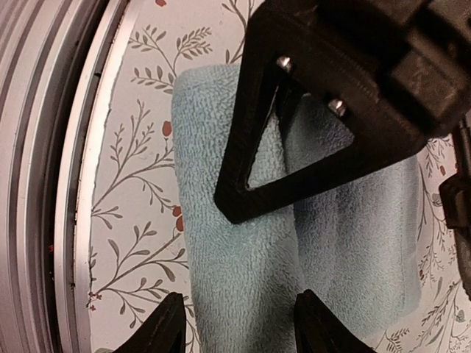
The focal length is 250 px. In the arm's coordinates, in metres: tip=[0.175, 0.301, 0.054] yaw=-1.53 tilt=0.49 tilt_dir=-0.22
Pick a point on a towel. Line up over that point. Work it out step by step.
Towel: at (342, 244)
Where the gripper would land: (240, 302)
Error right in the image ~ 0.063 m
Error up in the image ~ 0.012 m
Image right, in the arm's axes = (cos(yaw), sin(yaw)) = (cos(-1.53), sin(-1.53)) = (0.041, -0.999)
Image up, in the arm's axes = (-sin(yaw), cos(yaw)) = (0.999, 0.041)
Move = error right * image right + error up * image up = 0.063 * (0.041, -0.999) + 0.012 * (0.999, 0.041) = (0.015, -0.062) m
Goal = tip + move = (0.175, 0.301) + (0.015, -0.062) = (0.190, 0.239) m
Length of the move = sqrt(0.015**2 + (-0.062)**2) = 0.064 m
Lined up before moving (within 0.02 m)? 0.064 >= 0.02, so no
